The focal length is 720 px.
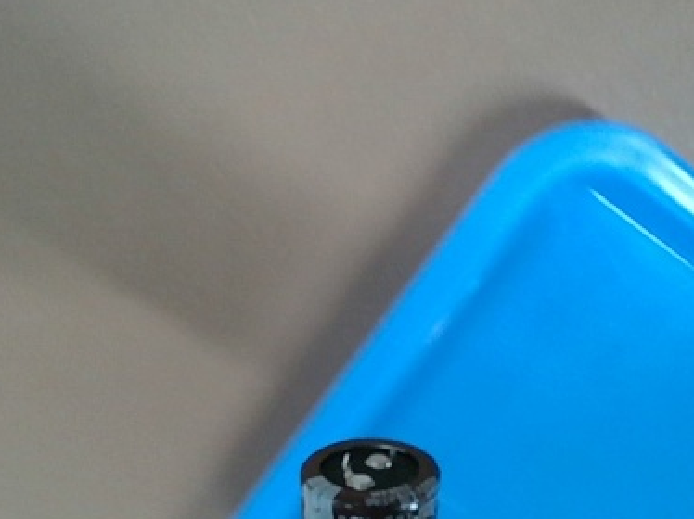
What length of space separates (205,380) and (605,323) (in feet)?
0.512

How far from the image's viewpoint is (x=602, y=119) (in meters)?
0.242

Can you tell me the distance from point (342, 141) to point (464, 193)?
0.151 ft

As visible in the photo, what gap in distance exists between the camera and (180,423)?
0.293 metres

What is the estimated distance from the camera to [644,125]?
0.789ft

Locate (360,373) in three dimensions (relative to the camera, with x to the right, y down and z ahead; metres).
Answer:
(0.005, 0.039, 0.241)

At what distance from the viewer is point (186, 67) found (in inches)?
9.96

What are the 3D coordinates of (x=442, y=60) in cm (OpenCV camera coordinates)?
(3.2, -6.5, 24.3)

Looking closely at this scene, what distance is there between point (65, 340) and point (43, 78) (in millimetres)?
97

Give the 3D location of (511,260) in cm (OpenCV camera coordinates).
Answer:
(5.9, 0.0, 25.6)

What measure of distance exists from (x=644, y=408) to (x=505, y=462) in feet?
0.193

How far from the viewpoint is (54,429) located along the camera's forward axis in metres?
0.300

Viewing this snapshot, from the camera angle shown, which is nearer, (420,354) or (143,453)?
(420,354)

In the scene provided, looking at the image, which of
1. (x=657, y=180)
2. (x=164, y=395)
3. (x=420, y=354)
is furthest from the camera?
(x=164, y=395)

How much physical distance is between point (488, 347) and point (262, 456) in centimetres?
10.4

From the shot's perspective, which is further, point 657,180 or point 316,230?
point 316,230

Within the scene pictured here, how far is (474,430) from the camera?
277 millimetres

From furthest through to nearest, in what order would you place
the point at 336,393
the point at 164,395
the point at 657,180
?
1. the point at 164,395
2. the point at 336,393
3. the point at 657,180

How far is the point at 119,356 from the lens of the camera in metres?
0.287

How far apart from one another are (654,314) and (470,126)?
96mm

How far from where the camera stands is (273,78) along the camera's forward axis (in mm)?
251

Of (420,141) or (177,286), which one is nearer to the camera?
(420,141)

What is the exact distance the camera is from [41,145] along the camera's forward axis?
26.6 cm
